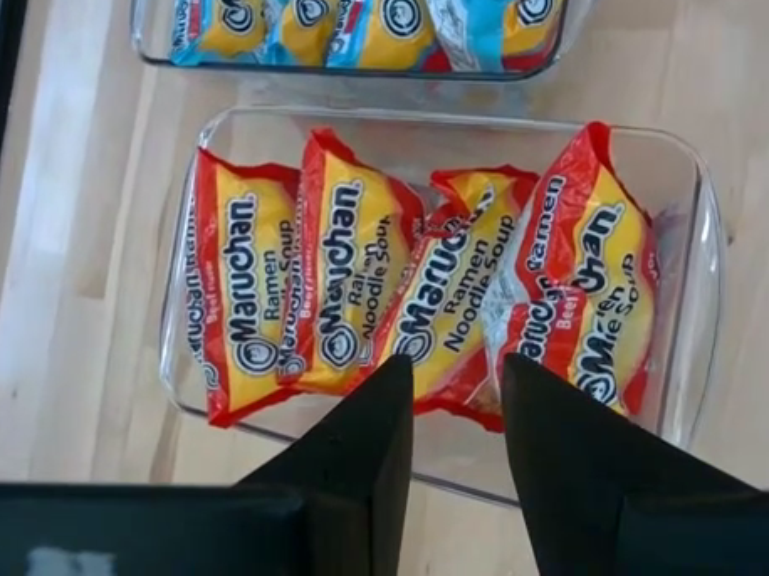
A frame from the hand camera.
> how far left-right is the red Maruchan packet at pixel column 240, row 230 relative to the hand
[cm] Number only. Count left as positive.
9.5
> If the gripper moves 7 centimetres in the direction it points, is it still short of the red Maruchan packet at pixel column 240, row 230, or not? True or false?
true
